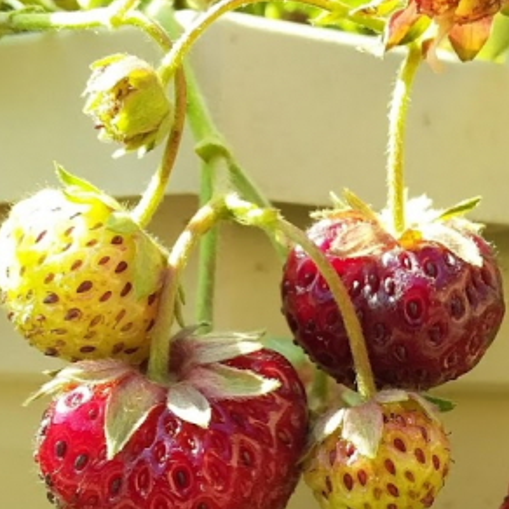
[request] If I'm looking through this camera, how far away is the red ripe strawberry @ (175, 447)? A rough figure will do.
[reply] 5 in or so.
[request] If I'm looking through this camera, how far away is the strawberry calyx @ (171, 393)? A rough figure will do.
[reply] 5 in or so.
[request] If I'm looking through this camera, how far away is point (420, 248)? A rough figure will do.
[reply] 6 in or so.
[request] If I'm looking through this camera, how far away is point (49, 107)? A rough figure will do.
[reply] 7 in or so.
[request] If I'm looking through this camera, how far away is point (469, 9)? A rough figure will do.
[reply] 6 in or so.
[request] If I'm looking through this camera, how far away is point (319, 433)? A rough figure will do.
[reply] 6 in or so.
